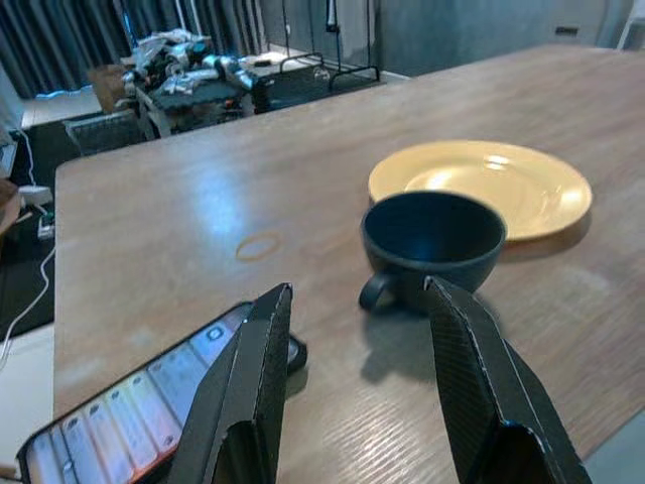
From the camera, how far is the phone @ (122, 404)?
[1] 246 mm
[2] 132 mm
1
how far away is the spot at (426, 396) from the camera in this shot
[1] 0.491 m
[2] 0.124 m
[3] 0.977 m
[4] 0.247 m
4
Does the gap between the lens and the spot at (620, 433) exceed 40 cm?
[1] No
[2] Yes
1
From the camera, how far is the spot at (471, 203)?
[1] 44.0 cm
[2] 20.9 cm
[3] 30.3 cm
3
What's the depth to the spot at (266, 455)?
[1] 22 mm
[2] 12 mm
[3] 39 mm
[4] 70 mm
4
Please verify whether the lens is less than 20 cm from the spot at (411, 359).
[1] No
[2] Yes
1
